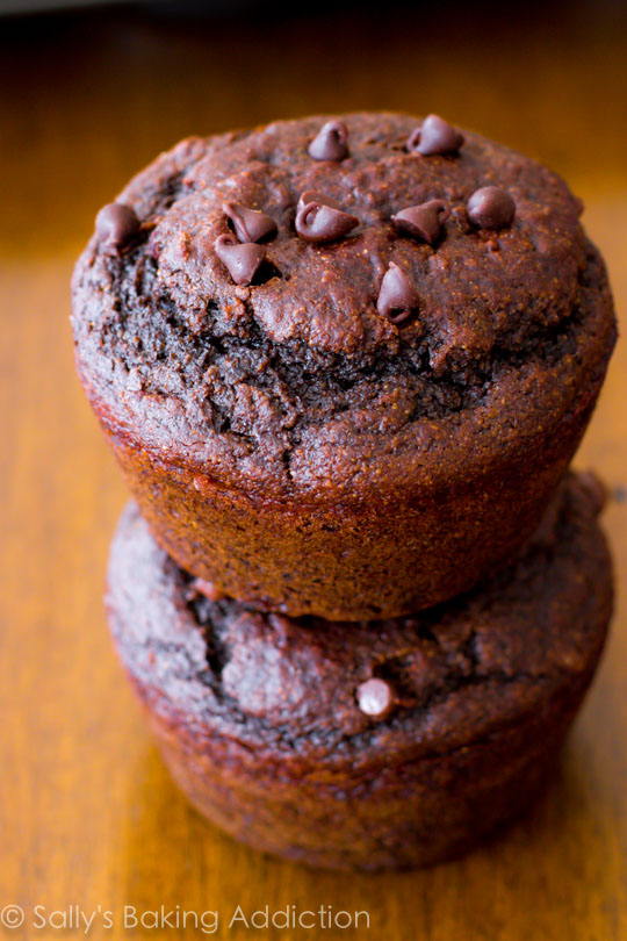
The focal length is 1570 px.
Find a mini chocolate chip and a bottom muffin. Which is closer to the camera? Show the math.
Mini chocolate chip: at (396, 295), depth: about 20.2 cm
Bottom muffin: at (368, 699), depth: about 22.8 cm
Compare the depths: 20.2 < 22.8
Answer: mini chocolate chip
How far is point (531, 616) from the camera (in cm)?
24.1
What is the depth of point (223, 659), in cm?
23.8
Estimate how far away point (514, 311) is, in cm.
20.8
